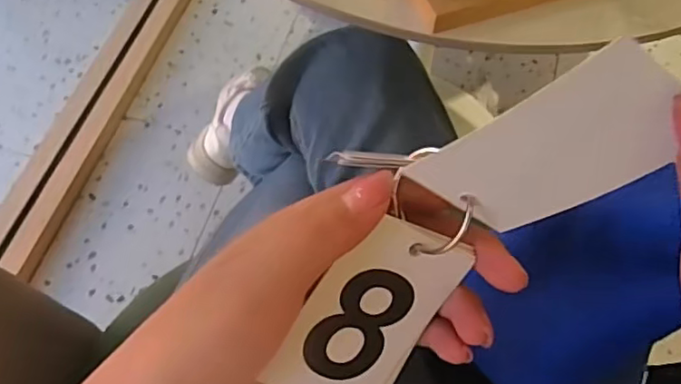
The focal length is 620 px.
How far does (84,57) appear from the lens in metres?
1.377

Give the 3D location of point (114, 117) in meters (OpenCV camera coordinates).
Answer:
(-0.444, -0.146, 1.248)

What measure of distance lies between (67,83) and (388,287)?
129.5 centimetres

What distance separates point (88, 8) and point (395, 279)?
144.2cm

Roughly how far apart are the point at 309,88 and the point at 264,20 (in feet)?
3.020

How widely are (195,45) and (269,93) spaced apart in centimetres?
87.4

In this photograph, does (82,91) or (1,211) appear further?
(82,91)

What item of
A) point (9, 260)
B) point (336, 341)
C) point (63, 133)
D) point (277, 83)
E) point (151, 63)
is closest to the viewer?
point (336, 341)

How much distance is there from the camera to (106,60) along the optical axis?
4.197 ft

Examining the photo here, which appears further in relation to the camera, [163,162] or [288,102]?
[163,162]

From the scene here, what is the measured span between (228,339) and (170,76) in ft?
4.098

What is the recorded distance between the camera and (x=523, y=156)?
6.58 inches

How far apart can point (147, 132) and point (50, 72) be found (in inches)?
10.78

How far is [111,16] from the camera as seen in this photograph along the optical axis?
1.436 metres

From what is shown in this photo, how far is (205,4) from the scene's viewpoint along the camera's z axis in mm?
1443

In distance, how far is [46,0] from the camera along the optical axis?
4.802 feet

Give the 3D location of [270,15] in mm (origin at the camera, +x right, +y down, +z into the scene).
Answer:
(-160, -404, 1447)

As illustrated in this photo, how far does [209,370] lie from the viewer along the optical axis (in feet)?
0.613

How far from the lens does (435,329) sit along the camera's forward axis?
22.1 cm

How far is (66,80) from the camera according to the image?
1.339 meters

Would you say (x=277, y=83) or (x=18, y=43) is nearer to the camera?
(x=277, y=83)

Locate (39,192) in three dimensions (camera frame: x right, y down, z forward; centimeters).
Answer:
(-53.5, 0.2, 113.3)

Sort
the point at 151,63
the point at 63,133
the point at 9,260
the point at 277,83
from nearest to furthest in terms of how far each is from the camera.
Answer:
the point at 277,83, the point at 9,260, the point at 63,133, the point at 151,63
